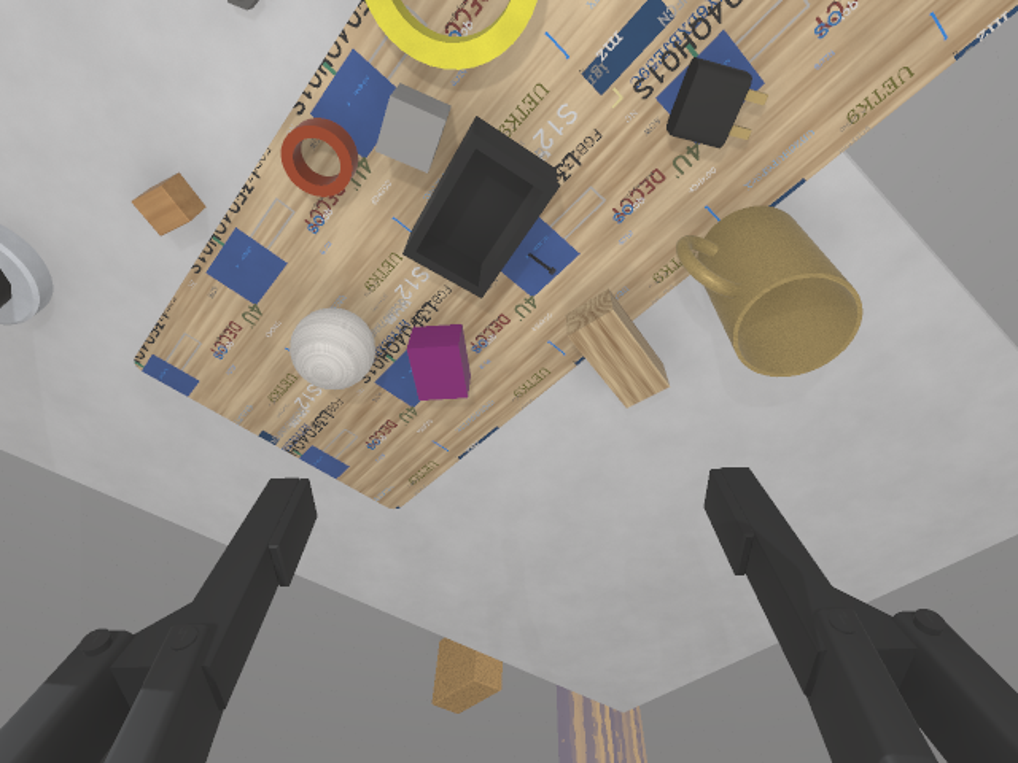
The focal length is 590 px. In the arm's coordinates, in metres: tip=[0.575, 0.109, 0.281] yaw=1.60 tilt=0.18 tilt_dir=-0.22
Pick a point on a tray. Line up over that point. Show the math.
Tray: pixel (481, 209)
Spot straight below the gripper: (522, 129)
Error right in the picture ≈ -0.031 m
Error up in the picture ≈ -0.055 m
Picture right, in the arm's axes = (cos(yaw), sin(yaw)) = (cos(1.60), sin(1.60)) = (-0.029, 1.000)
Picture up, in the arm's axes = (-sin(yaw), cos(yaw)) = (-1.000, -0.029)
Move = error right × picture right + error up × picture up = -0.031 × (-0.029, 1.000) + (-0.055) × (-1.000, -0.029) = (0.056, -0.029) m
New position = tip + move = (0.575, 0.109) + (0.056, -0.029) = (0.631, 0.080) m
Distance to move = √(0.056² + (-0.029)²) = 0.063 m
Lined up already (within 0.02 m)? 0.063 ≥ 0.02, so no
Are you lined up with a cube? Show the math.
Cube: pixel (412, 127)
Spot straight below the gripper: (522, 129)
Error right in the picture ≈ -0.069 m
Error up in the picture ≈ 0.012 m
Picture right, in the arm's axes = (cos(yaw), sin(yaw)) = (cos(1.60), sin(1.60)) = (-0.029, 1.000)
Picture up, in the arm's axes = (-sin(yaw), cos(yaw)) = (-1.000, -0.029)
Move = error right × picture right + error up × picture up = -0.069 × (-0.029, 1.000) + 0.012 × (-1.000, -0.029) = (-0.010, -0.069) m
New position = tip + move = (0.575, 0.109) + (-0.010, -0.069) = (0.565, 0.040) m
Distance to move = √((-0.010)² + (-0.069)²) = 0.070 m
Lined up (within 0.02 m)? 0.070 ≥ 0.02, so no
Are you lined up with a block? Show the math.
Block: pixel (616, 348)
Spot straight below the gripper: (522, 129)
Error right in the picture ≈ 0.074 m
Error up in the picture ≈ -0.160 m
Picture right, in the arm's axes = (cos(yaw), sin(yaw)) = (cos(1.60), sin(1.60)) = (-0.029, 1.000)
Picture up, in the arm's axes = (-sin(yaw), cos(yaw)) = (-1.000, -0.029)
Move = error right × picture right + error up × picture up = 0.074 × (-0.029, 1.000) + (-0.160) × (-1.000, -0.029) = (0.158, 0.079) m
New position = tip + move = (0.575, 0.109) + (0.158, 0.079) = (0.733, 0.188) m
Distance to move = √(0.158² + 0.079²) = 0.177 m
Lined up (within 0.02 m)? 0.177 ≥ 0.02, so no
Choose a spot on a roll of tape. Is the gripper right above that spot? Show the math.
Roll of tape: pixel (304, 172)
Spot straight below the gripper: (522, 129)
Error right in the picture ≈ -0.153 m
Error up in the picture ≈ -0.024 m
Picture right, in the arm's axes = (cos(yaw), sin(yaw)) = (cos(1.60), sin(1.60)) = (-0.029, 1.000)
Picture up, in the arm's axes = (-sin(yaw), cos(yaw)) = (-1.000, -0.029)
Move = error right × picture right + error up × picture up = -0.153 × (-0.029, 1.000) + (-0.024) × (-1.000, -0.029) = (0.028, -0.152) m
New position = tip + move = (0.575, 0.109) + (0.028, -0.152) = (0.603, -0.043) m
Distance to move = √(0.028² + (-0.152)²) = 0.155 m
Lined up (within 0.02 m)? 0.155 ≥ 0.02, so no
